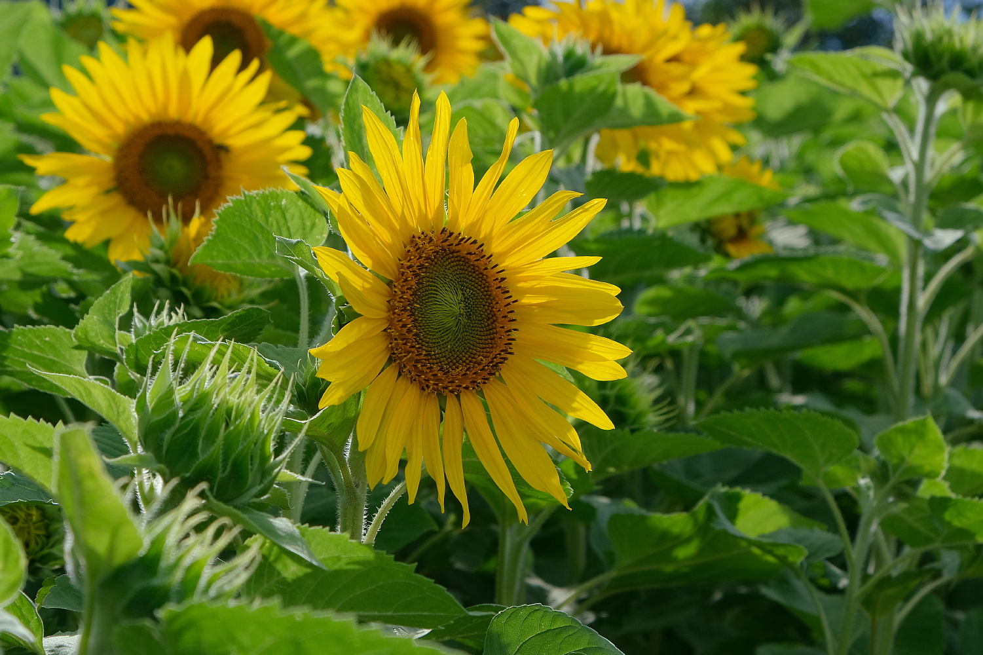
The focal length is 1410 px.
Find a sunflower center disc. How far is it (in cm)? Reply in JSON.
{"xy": [449, 313], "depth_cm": 58.6}
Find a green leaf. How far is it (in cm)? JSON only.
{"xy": [259, 633], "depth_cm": 39.8}
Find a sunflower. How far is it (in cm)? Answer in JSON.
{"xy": [461, 312], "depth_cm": 59.0}
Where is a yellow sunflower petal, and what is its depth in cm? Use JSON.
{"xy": [454, 452], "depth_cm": 55.8}
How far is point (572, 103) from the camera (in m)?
0.750
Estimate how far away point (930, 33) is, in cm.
84.3
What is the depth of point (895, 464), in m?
0.701
